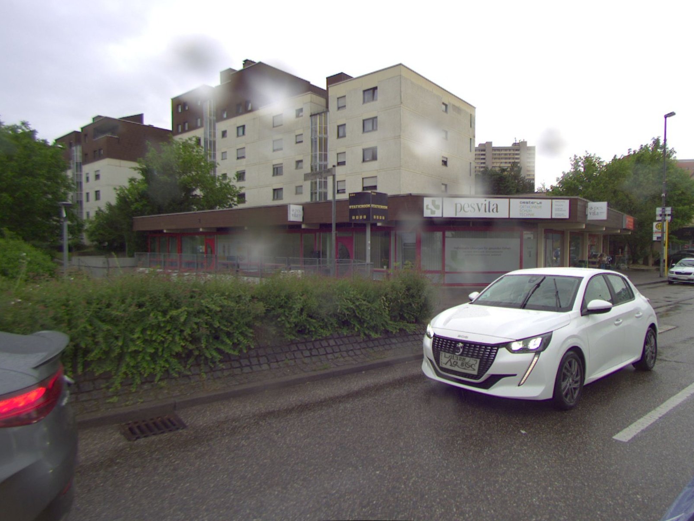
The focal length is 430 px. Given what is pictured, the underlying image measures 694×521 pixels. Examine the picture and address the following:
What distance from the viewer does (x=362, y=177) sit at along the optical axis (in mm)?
41473

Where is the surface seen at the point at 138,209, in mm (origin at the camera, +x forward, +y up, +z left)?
(36652, 4039, 17251)

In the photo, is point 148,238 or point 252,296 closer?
point 252,296

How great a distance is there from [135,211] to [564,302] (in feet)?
127

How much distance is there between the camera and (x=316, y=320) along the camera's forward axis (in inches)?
253

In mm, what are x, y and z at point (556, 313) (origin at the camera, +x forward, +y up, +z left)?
(4593, -553, -2285)

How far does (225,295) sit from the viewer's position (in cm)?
547

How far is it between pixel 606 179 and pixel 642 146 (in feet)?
13.4

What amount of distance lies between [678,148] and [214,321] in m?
51.7

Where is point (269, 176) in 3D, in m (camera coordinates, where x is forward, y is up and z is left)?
(50.72, 9.47, 8.97)

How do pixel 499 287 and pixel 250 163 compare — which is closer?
pixel 499 287

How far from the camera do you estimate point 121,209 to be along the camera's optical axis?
36627 millimetres

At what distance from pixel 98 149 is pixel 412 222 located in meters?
56.7

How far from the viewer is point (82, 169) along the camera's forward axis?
213 feet

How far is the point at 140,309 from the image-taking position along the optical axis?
5006 mm

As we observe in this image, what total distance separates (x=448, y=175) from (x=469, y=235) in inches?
1052

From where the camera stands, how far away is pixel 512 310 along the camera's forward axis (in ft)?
15.8

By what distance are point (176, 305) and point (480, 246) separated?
54.9 ft

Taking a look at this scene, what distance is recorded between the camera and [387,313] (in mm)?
7294

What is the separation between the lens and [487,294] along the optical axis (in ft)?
19.4

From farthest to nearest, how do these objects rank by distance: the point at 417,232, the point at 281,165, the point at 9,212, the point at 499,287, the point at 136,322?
the point at 281,165 → the point at 9,212 → the point at 417,232 → the point at 499,287 → the point at 136,322

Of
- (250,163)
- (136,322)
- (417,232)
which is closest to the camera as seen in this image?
(136,322)

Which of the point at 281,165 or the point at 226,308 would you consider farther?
the point at 281,165
